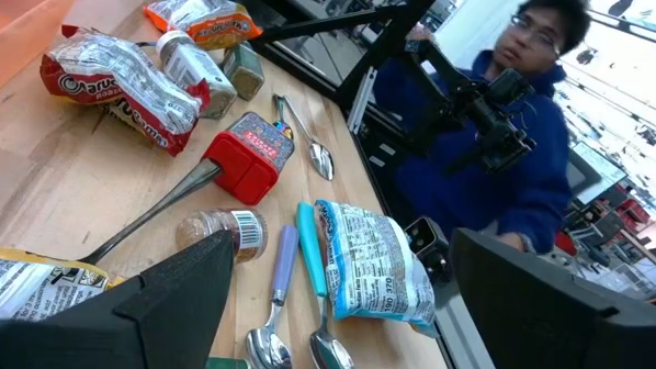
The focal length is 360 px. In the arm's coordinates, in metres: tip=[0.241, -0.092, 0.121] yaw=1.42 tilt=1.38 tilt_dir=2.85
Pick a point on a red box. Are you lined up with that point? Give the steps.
Red box: at (248, 156)
Where the gripper would land if lowered vertically: below the image
Gap right in the image: about -0.009 m
Gap up in the image: about 0.191 m
Image right, in the arm's axes = (cos(yaw), sin(yaw)) = (cos(1.42), sin(1.42)) = (0.150, 0.989)
Image up, in the arm's axes = (-sin(yaw), cos(yaw)) = (-0.989, 0.150)
Move = gap right * image right + gap up * image up = -0.009 * (0.150, 0.989) + 0.191 * (-0.989, 0.150) = (-0.190, 0.020) m
Goal = tip + move = (0.241, -0.092) + (-0.190, 0.020) = (0.051, -0.072) m
Distance to move = sqrt((-0.190)^2 + 0.020^2) = 0.191 m
Lined up (within 0.02 m)? 0.191 >= 0.02, so no
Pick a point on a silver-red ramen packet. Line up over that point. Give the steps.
Silver-red ramen packet: at (122, 79)
Where the gripper would land if lowered vertically: below the image
Gap right in the image: about -0.120 m
Gap up in the image: about 0.181 m
Image right, in the arm's axes = (cos(yaw), sin(yaw)) = (cos(1.42), sin(1.42)) = (0.150, 0.989)
Image up, in the arm's axes = (-sin(yaw), cos(yaw)) = (-0.989, 0.150)
Move = gap right * image right + gap up * image up = -0.120 * (0.150, 0.989) + 0.181 * (-0.989, 0.150) = (-0.197, -0.092) m
Goal = tip + move = (0.241, -0.092) + (-0.197, -0.092) = (0.044, -0.184) m
Distance to move = sqrt((-0.197)^2 + (-0.092)^2) = 0.217 m
Lined up to begin with (within 0.02 m)? 0.217 >= 0.02, so no
